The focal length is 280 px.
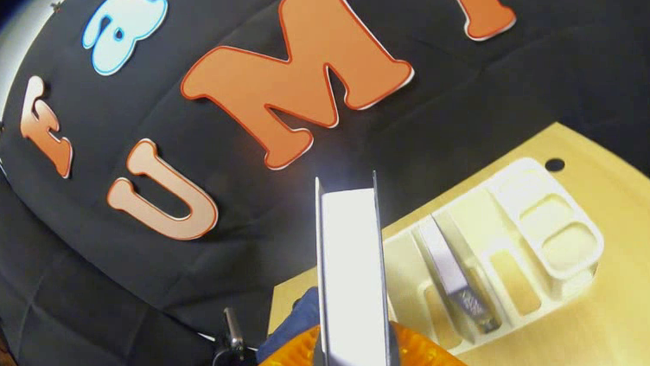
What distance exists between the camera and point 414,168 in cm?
65.3

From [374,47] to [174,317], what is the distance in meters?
1.09

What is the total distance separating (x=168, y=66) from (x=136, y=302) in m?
0.81

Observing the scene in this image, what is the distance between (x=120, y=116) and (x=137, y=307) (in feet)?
2.22

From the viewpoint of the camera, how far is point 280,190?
642 mm

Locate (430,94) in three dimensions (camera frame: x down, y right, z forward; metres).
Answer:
(-0.221, 0.224, 0.541)

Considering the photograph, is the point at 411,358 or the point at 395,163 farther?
the point at 395,163

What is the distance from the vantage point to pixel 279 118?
1.772 feet

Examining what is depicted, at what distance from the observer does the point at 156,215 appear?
2.084ft

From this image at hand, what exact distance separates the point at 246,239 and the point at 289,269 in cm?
19.4

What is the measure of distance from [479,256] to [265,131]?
1.803 ft

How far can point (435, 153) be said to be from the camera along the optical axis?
634 millimetres

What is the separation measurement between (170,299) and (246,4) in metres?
0.97

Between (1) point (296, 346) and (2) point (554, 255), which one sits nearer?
(1) point (296, 346)

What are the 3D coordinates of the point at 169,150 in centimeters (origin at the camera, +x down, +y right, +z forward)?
(-8.7, -34.4, 54.4)

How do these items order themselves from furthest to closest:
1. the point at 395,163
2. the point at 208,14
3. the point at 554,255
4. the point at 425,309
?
the point at 395,163 → the point at 425,309 → the point at 208,14 → the point at 554,255

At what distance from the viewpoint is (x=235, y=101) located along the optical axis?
1.651ft

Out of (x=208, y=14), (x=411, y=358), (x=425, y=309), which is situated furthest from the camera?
(x=425, y=309)

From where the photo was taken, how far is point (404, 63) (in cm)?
49.6

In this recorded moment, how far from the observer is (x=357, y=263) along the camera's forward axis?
0.13 metres

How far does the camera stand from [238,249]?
0.74 metres

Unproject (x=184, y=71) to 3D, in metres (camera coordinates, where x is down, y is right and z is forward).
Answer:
(-0.252, -0.276, 0.453)

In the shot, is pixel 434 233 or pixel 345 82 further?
pixel 345 82
